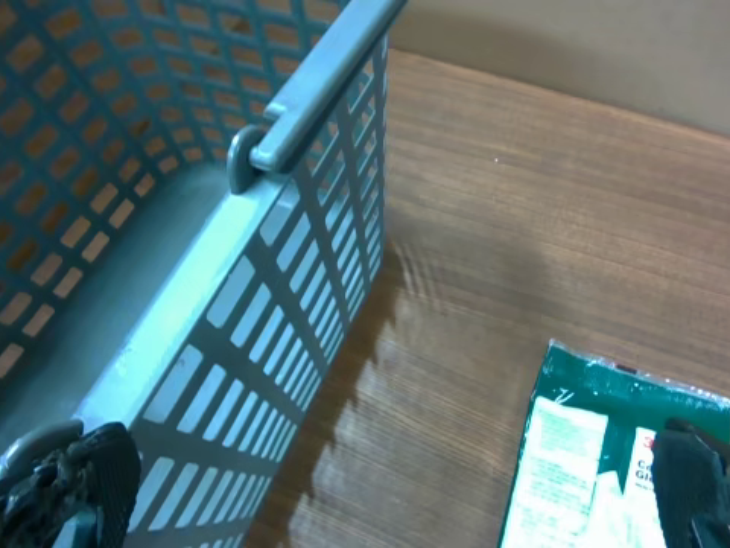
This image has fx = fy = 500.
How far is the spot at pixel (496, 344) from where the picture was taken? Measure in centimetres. Around 39.3 centimetres.
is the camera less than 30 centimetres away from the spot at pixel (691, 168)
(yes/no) No.
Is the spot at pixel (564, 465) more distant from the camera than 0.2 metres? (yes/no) Yes.
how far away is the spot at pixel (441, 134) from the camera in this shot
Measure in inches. Around 19.8 inches.
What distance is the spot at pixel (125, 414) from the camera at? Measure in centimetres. Around 12.3 centimetres.
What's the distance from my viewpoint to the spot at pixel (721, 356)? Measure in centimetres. Around 36.2 centimetres.
